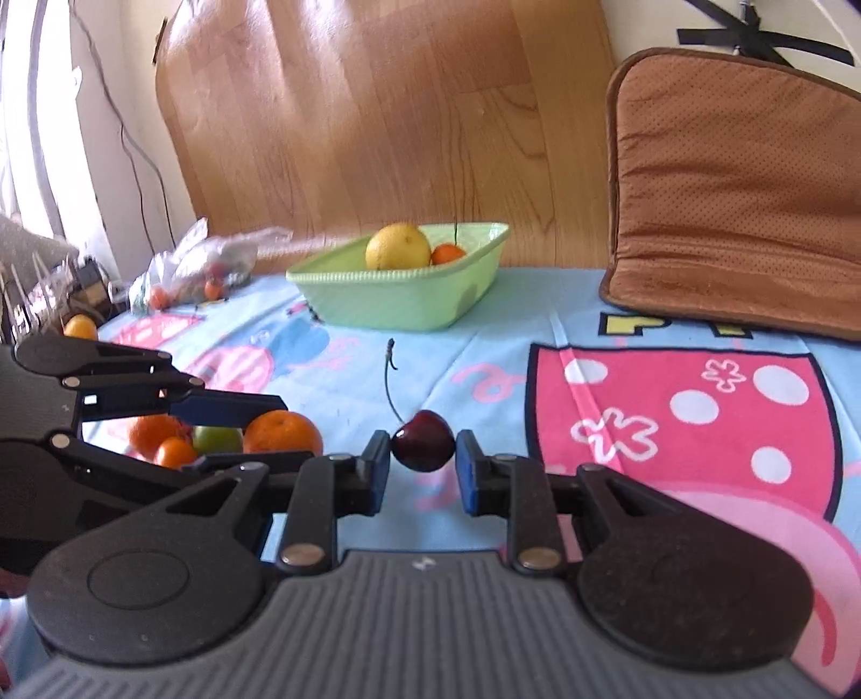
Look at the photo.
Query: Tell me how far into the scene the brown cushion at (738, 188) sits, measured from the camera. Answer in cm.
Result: 28.3
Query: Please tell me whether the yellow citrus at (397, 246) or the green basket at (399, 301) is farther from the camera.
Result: yellow citrus
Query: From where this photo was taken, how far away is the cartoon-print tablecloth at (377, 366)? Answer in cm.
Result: 27.8
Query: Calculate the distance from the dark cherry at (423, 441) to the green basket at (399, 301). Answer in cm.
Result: 17.2
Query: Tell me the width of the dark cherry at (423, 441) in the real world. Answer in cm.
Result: 2.2
